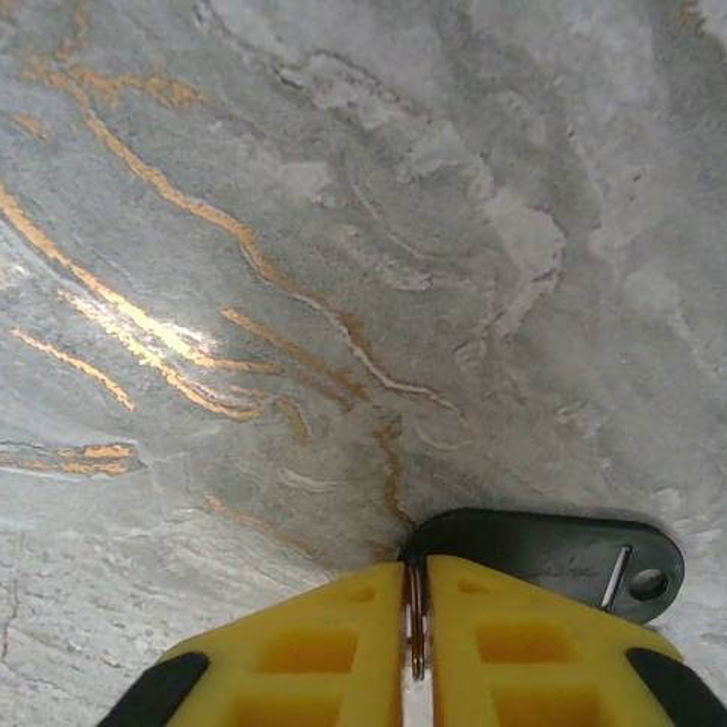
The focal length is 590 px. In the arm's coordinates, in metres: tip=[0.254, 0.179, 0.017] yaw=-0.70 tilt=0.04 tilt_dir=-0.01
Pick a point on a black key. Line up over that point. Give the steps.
Black key: pixel (546, 553)
Going straight down, the gripper lands at: (416, 560)
Gap right in the image ≈ 0.021 m
Gap up in the image ≈ 0.002 m
Image right, in the arm's axes = (cos(yaw), sin(yaw)) = (cos(-0.70), sin(-0.70)) = (0.765, -0.644)
Image up, in the arm's axes = (-sin(yaw), cos(yaw)) = (0.644, 0.765)
Move = gap right · image right + gap up · image up = 0.021 · (0.765, -0.644) + 0.002 · (0.644, 0.765) = (0.017, -0.012) m
Goal = tip + move = (0.254, 0.179) + (0.017, -0.012) = (0.271, 0.167) m
Length of the move = √(0.017² + (-0.012)²) = 0.021 m
Lined up already (within 0.02 m)? 0.021 ≥ 0.02, so no
